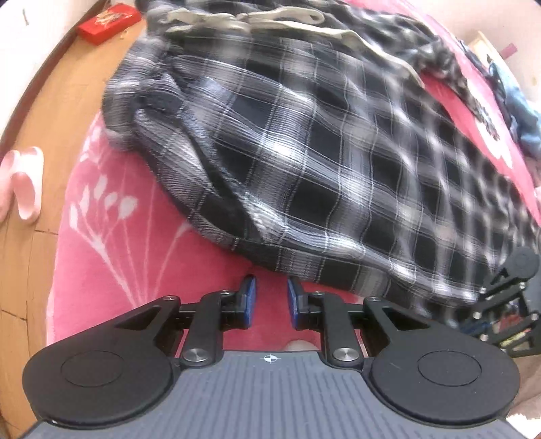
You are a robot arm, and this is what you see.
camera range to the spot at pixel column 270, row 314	15.1 cm.
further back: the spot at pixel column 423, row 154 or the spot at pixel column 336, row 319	The spot at pixel column 423, row 154.
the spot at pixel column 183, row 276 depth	14.6 cm.
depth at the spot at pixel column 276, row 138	15.8 cm.
